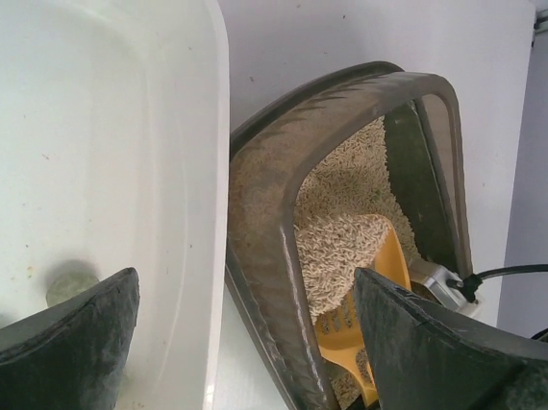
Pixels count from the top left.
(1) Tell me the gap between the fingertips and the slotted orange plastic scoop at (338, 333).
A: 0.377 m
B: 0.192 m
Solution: B
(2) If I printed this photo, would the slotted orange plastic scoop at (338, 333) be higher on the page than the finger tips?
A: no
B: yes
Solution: A
